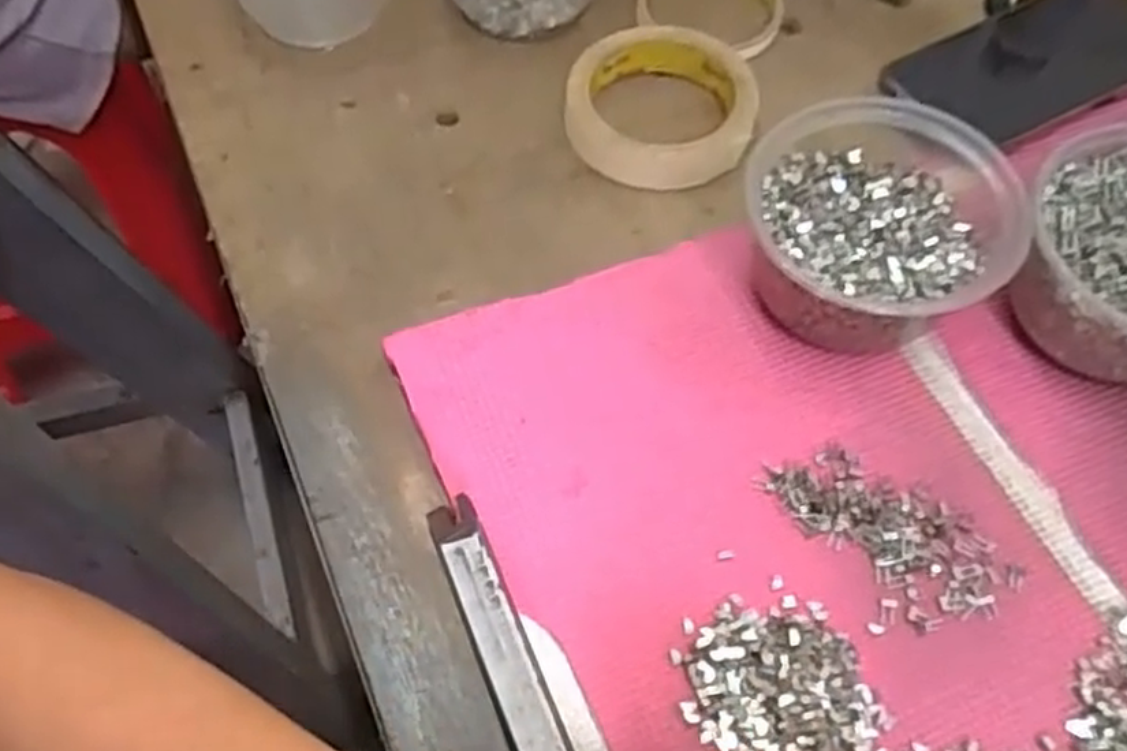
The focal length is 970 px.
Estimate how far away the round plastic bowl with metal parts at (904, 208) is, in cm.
43.9
